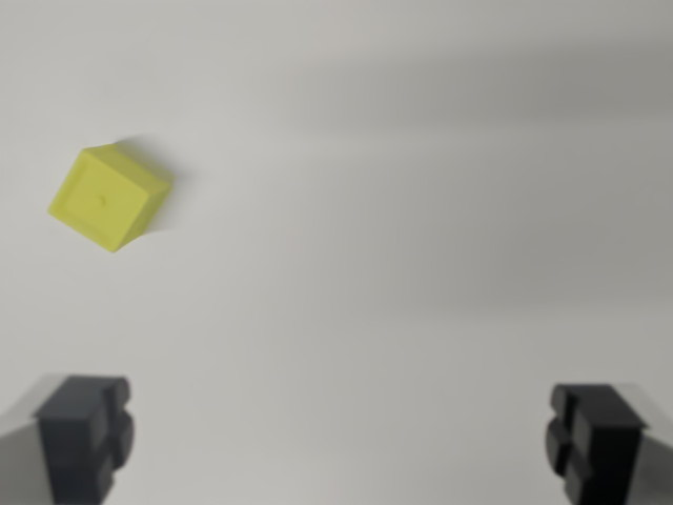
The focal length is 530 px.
the yellow cube depth from viewpoint (m) = 0.381
the yellow cube - width (m) = 0.073
